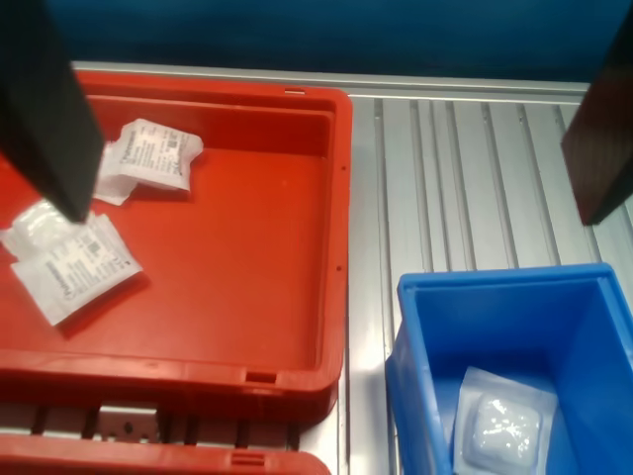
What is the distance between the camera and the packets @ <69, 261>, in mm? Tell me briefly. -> Looking through the camera, the packets @ <69, 261> is about 518 mm away.
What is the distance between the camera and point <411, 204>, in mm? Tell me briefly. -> Looking through the camera, point <411, 204> is about 604 mm away.
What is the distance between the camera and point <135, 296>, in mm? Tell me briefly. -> Looking through the camera, point <135, 296> is about 533 mm away.
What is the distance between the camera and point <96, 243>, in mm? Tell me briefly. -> Looking through the camera, point <96, 243> is about 527 mm away.
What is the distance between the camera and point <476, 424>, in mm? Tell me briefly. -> Looking through the camera, point <476, 424> is about 460 mm away.
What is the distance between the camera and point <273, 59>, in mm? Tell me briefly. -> Looking through the camera, point <273, 59> is about 729 mm away.
